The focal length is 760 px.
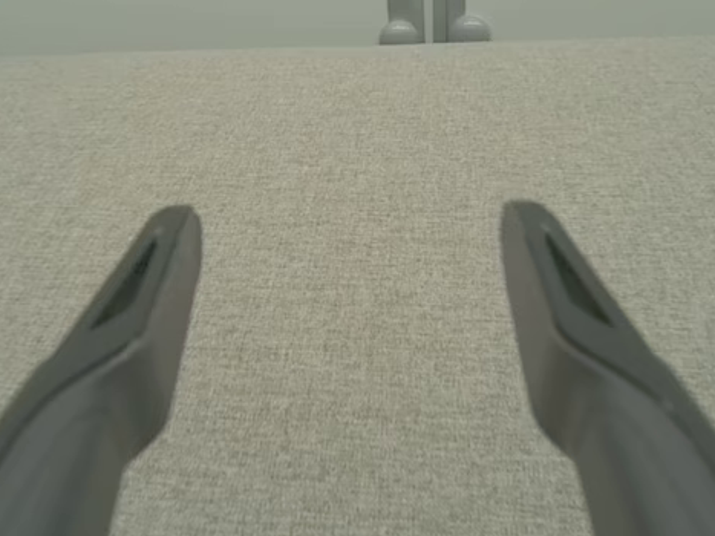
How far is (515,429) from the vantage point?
22.5cm

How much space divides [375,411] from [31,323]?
127mm

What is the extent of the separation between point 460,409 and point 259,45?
614mm

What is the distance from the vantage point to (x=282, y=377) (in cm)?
24.2

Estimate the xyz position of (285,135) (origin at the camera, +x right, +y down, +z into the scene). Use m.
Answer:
(-0.033, -0.062, 0.347)

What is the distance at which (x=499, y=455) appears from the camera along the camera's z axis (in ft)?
0.72

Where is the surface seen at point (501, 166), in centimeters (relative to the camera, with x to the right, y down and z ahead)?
(6.1, -4.3, 31.7)

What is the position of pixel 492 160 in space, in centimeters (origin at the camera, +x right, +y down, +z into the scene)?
(5.8, -4.6, 32.1)

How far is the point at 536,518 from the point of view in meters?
0.21

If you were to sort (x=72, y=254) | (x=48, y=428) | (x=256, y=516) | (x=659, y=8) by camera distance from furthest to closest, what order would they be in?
(x=659, y=8), (x=72, y=254), (x=256, y=516), (x=48, y=428)

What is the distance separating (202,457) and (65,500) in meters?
0.16

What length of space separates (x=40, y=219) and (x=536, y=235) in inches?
10.27

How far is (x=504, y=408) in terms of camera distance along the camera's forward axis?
231 mm

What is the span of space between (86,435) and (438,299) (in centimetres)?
19.5

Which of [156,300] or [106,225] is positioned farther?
[106,225]

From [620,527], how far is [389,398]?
0.528ft

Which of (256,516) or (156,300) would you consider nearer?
(156,300)

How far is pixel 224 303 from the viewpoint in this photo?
0.873ft

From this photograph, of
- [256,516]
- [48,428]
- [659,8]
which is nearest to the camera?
[48,428]

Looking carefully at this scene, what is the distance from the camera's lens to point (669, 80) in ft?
1.22

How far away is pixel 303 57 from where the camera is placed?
0.43 metres

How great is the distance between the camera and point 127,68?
0.44 m

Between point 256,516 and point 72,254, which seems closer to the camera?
point 256,516
